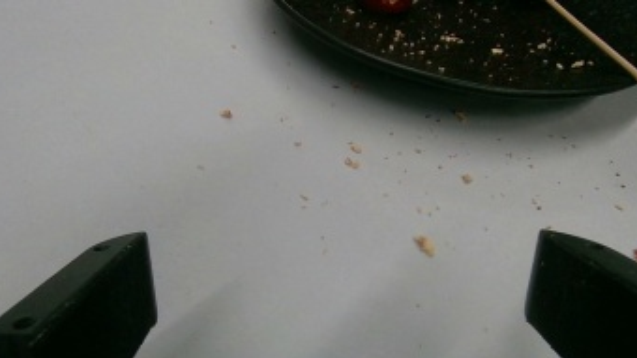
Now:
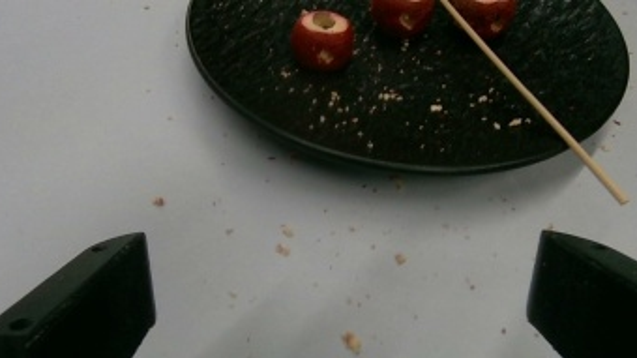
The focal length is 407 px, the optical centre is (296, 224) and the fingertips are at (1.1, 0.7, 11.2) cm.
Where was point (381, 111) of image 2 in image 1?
[444, 49]
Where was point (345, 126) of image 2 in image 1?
[413, 55]
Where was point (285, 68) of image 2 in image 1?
[350, 7]
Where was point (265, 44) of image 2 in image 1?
out of view
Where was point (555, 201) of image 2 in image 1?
[614, 143]
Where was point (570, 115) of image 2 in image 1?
[632, 59]
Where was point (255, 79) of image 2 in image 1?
[323, 11]
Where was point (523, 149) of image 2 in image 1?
[590, 82]
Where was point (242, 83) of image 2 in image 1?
[311, 11]
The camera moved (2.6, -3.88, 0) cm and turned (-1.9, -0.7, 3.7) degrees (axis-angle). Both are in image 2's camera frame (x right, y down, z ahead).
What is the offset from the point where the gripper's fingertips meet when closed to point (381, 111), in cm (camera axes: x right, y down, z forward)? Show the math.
Same point in image 1: (444, 49)
Lens distortion: small
With the camera's turn undone = (444, 49) rotated by (1.9, 0.7, -3.7) degrees = (440, 22)
Parallax in y = 22 - 111 = -89 px
Pixels from centre = 22 - 224 = -202 px
Depth = (focal length · move down - pixels from centre · move ahead) / parallax = (407 · (-3.88) - (-202) · 0) / (-89) = (-1579.16 - 0) / (-89) = -1579.16 / (-89) = 17.7 cm
Right of the camera = (x - centre x) · depth / focal length = (381 - 296) · 17.7 / 407 = 3.7 cm
Down from the camera = (y - centre y) · depth / focal length = (111 - 224) · 17.7 / 407 = -4.9 cm
From the fingertips = (right, down, depth) - fingertips = (3.7, -4.9, 17.7) - (1.1, 0.7, 11.2) = (2.6, -5.6, 6.5) cm
Would the fingertips close on that exact spot? no
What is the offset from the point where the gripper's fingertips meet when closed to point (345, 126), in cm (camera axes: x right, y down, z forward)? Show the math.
Same point in image 1: (413, 55)
Lens distortion: small
With the camera's turn undone = (413, 55) rotated by (1.9, 0.7, -3.7) degrees = (408, 31)
Parallax in y = 31 - 126 = -95 px
Pixels from centre = 31 - 224 = -193 px
Depth = (focal length · move down - pixels from centre · move ahead) / parallax = (407 · (-3.88) - (-193) · 0) / (-95) = (-1579.16 - 0) / (-95) = -1579.16 / (-95) = 16.6 cm
Right of the camera = (x - centre x) · depth / focal length = (345 - 296) · 16.6 / 407 = 2.0 cm
Down from the camera = (y - centre y) · depth / focal length = (126 - 224) · 16.6 / 407 = -4.0 cm
From the fingertips = (right, down, depth) - fingertips = (2.0, -4.0, 16.6) - (1.1, 0.7, 11.2) = (0.9, -4.7, 5.4) cm
Would the fingertips close on that exact spot? no
